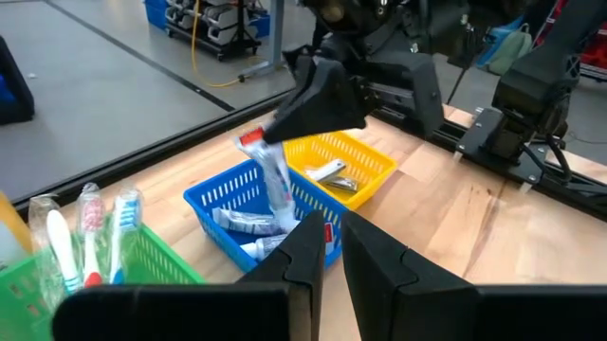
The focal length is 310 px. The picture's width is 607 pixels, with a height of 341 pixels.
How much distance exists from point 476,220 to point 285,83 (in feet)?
7.989

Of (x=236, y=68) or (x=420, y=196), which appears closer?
(x=420, y=196)

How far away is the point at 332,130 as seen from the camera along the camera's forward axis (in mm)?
251

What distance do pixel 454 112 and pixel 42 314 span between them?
684 millimetres

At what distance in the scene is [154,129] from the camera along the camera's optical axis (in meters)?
1.919

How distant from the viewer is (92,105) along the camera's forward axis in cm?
203.7

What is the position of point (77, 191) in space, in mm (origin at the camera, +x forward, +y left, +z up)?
(354, 266, -22)

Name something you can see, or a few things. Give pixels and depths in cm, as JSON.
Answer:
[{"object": "blue bin", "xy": [228, 194], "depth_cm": 34.9}, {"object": "small white tube", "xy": [273, 180], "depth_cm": 25.3}]

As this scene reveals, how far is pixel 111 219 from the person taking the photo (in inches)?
10.14

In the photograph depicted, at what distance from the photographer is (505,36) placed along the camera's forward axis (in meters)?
2.982

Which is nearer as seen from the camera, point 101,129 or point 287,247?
point 287,247

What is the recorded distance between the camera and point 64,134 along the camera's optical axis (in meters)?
1.773

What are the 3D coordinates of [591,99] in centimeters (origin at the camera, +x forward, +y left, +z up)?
(326.0, -305.7, 78.7)

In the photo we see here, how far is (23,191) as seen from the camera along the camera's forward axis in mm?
1403

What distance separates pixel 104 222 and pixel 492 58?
12.426ft

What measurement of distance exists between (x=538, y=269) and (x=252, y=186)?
0.350 m

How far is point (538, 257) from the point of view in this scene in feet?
1.212
